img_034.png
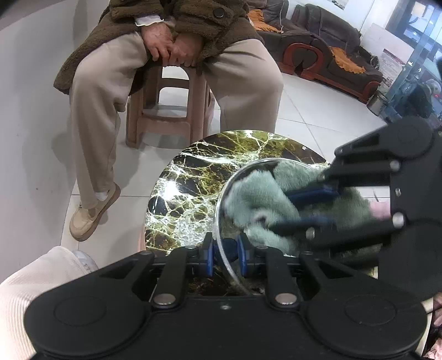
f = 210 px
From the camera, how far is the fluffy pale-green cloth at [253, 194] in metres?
0.170m.
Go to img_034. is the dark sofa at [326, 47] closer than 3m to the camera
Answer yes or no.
Yes.
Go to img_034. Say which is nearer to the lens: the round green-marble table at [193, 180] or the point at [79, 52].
The round green-marble table at [193, 180].
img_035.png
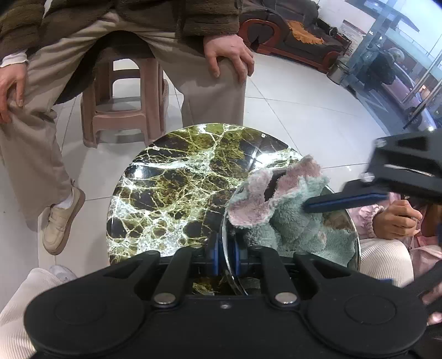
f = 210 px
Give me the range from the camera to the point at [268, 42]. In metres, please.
1.609m.
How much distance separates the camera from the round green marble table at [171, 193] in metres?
0.207m.
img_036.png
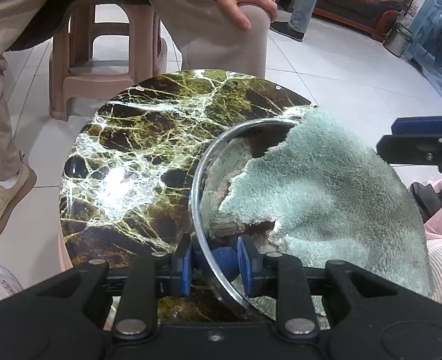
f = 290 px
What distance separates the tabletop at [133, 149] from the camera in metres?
0.214m.
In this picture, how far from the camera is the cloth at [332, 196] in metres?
0.168m.
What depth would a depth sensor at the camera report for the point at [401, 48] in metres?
2.005m.
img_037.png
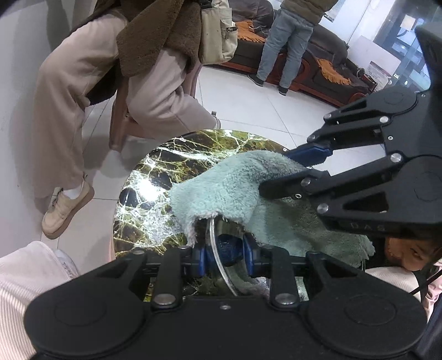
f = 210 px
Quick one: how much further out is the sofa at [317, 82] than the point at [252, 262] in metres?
1.577m.
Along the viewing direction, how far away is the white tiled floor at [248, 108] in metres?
1.298m.
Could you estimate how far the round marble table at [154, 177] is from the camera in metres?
0.198m.
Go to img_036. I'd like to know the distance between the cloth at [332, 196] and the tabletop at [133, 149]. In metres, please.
0.148m.
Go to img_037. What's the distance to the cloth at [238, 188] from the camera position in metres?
0.138m.
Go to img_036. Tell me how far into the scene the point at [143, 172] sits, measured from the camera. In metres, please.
0.205m.
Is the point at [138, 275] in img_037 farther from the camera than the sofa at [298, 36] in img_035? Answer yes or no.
No.
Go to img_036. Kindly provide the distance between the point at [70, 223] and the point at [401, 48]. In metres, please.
2.778m.
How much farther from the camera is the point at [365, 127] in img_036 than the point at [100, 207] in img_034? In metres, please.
0.586m.
